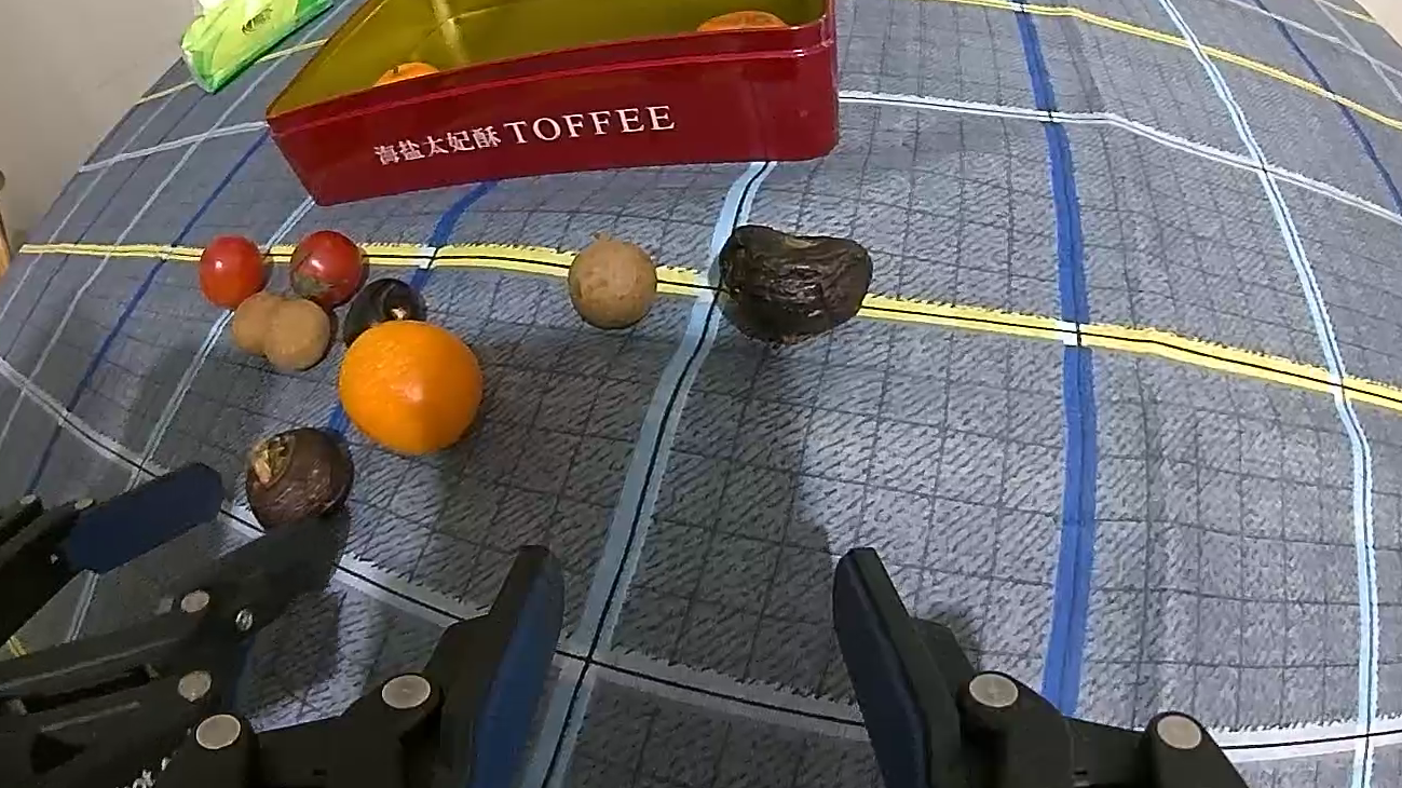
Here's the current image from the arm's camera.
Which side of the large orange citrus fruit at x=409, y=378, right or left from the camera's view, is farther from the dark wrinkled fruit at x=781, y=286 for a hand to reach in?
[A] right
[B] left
B
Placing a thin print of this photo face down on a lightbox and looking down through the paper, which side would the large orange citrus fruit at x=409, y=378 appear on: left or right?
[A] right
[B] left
A
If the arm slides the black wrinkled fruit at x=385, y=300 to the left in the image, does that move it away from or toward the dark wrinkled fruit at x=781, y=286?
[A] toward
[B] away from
B
